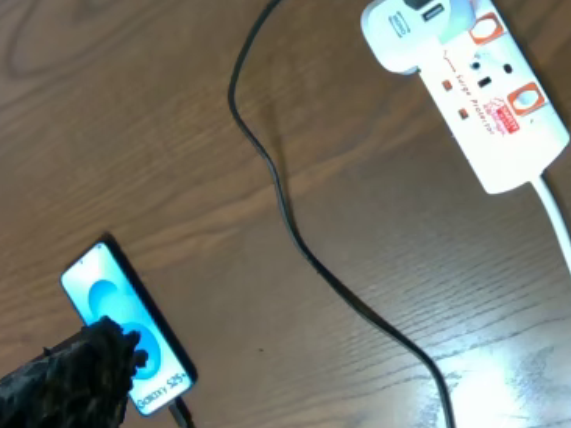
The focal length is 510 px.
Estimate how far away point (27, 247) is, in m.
0.502
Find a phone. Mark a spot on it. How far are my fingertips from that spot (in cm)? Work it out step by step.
Where the fingertips would meet: pixel (361, 349), depth ≈ 9.5 cm
Phone: pixel (102, 283), depth ≈ 46.7 cm
Ahead = object depth - fingertip depth = 46.7 - 9.5 = 37.2 cm
Right of the fingertips ≈ -24.1 cm
Down from the fingertips ≈ 7.7 cm
Straight-line distance = √(ahead² + right² + down²) = √(37.2² + (-24.1)² + 7.7²) = 45.0 cm
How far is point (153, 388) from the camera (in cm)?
45.9
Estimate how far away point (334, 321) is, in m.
0.410
